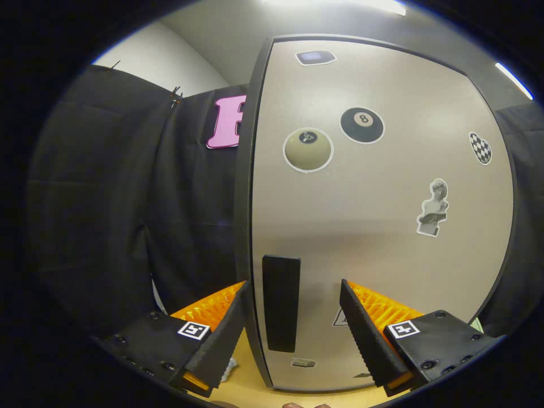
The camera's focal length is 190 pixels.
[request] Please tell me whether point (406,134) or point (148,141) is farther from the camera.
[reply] That's point (148,141).
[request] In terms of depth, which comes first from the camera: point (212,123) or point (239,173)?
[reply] Point (239,173) is the nearer one.
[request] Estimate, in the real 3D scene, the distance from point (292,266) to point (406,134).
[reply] Approximately 17.9 cm.
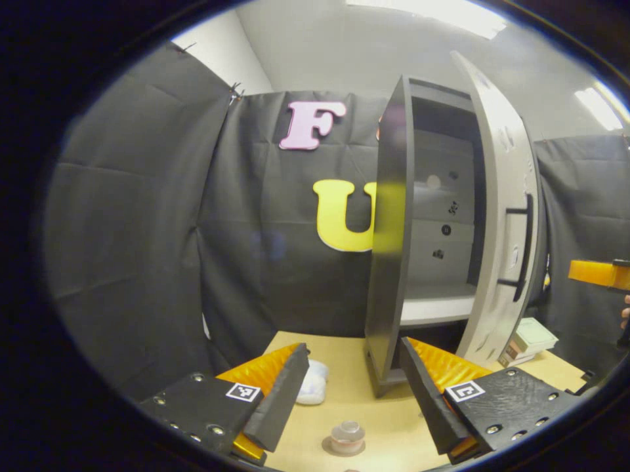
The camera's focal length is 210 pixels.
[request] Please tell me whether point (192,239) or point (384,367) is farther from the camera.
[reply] That's point (192,239).
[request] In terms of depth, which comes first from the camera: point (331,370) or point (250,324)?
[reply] Point (331,370) is the nearer one.
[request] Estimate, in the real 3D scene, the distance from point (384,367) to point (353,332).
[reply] Approximately 52.0 cm.
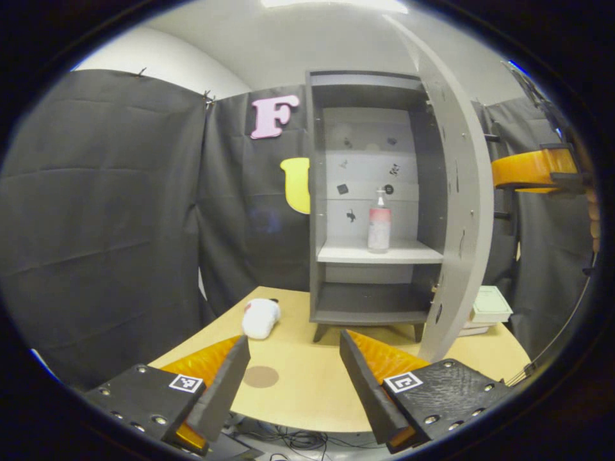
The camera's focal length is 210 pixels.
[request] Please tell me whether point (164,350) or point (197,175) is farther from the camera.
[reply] That's point (197,175).
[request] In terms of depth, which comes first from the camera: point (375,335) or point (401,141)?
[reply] Point (375,335) is the nearer one.
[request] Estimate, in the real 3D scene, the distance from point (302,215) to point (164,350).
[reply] Approximately 115.8 cm.
